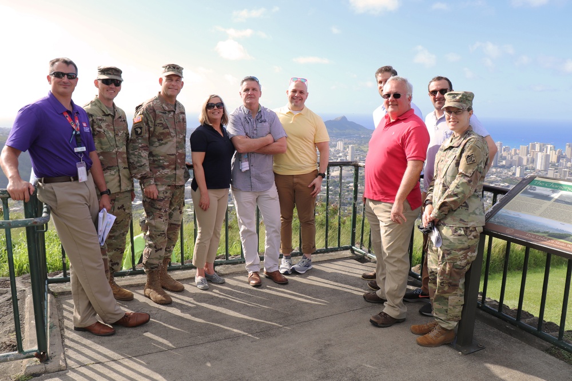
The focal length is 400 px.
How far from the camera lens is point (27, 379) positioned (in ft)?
8.48

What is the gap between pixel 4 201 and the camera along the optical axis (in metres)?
2.62

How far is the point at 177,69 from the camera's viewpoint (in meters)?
3.61

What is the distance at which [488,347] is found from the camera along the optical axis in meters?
3.09

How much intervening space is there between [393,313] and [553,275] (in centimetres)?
777

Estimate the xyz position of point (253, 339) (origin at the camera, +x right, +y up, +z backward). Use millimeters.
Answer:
(-253, -1165, -3158)

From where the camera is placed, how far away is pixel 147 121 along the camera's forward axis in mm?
3529

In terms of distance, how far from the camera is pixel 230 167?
4047mm

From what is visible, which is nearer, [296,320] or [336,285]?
[296,320]

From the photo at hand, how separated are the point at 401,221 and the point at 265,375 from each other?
1.56 metres

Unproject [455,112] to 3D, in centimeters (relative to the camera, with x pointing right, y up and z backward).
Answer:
(118, 54, -280)

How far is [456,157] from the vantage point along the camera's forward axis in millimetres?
2824

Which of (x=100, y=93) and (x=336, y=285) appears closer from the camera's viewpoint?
(x=100, y=93)

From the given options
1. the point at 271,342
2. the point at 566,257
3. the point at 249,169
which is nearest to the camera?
the point at 566,257

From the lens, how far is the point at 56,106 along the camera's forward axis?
2.85 metres

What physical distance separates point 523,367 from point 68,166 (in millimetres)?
3523

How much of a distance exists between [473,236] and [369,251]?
221cm

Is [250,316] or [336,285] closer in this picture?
[250,316]

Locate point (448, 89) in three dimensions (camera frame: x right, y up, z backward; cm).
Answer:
(144, 90, -359)

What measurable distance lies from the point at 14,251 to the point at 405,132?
19.0ft

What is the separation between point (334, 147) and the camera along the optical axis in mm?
7910

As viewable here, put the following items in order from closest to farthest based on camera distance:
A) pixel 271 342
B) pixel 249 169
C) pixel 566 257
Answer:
pixel 566 257 → pixel 271 342 → pixel 249 169

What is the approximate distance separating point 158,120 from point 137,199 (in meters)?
0.84
